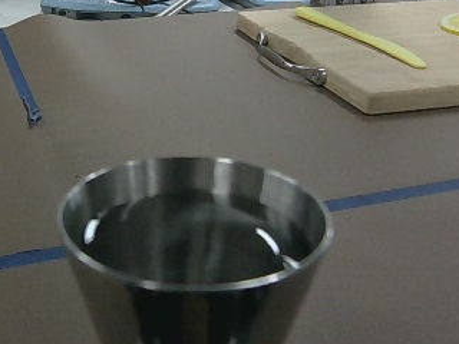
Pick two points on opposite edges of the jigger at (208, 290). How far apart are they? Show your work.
Real size ≈ 3.7 cm
Endpoints: (81, 290), (307, 290)
Apparent size = 307 - 81 = 226 px
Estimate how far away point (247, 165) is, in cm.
13.6
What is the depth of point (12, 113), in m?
0.481
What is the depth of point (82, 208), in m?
0.128
